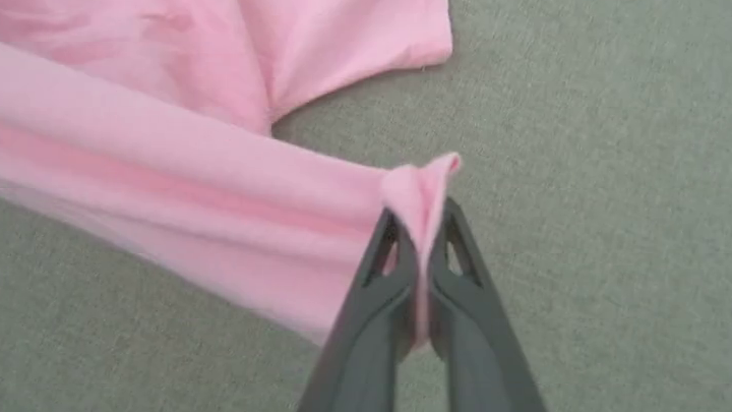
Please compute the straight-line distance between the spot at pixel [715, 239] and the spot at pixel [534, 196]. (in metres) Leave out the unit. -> 0.093
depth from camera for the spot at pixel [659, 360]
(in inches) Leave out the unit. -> 8.5
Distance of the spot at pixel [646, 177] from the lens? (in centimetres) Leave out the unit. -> 23.2
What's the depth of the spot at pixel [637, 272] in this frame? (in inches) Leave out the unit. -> 8.7
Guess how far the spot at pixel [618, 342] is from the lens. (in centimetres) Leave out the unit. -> 21.6
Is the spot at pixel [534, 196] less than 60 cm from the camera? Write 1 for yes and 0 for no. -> 1
